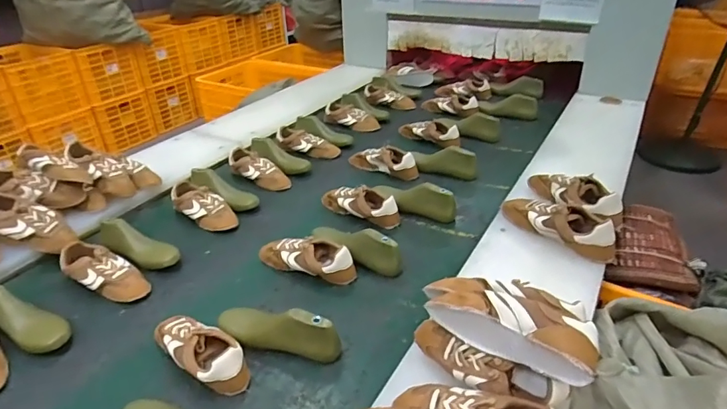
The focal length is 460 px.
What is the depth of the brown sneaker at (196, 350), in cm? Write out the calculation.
Edge pixels: (159, 323), (249, 383)
True span across the line of sight: about 18.1 cm
Apparent span = sqrt((249 - 159)^2 + (383 - 323)^2) = 108 px
Depth = focal length * true span / apparent span = 460 * 18.1 / 108 = 77.1 cm
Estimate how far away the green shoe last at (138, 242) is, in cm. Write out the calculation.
Edge pixels: (100, 224), (176, 263)
True span across the line of sight: about 18.9 cm
Apparent span = sqrt((176 - 100)^2 + (263 - 224)^2) = 85 px
Depth = focal length * true span / apparent span = 460 * 18.9 / 85 = 102.3 cm
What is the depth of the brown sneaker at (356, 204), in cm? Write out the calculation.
Edge pixels: (322, 196), (400, 222)
True span across the line of sight: about 20.5 cm
Apparent span = sqrt((400 - 322)^2 + (222 - 196)^2) = 82 px
Depth = focal length * true span / apparent span = 460 * 20.5 / 82 = 115.0 cm
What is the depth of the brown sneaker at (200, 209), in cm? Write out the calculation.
Edge pixels: (174, 185), (236, 228)
True span across the line of sight: about 19.1 cm
Apparent span = sqrt((236 - 174)^2 + (228 - 185)^2) = 75 px
Depth = focal length * true span / apparent span = 460 * 19.1 / 75 = 117.1 cm
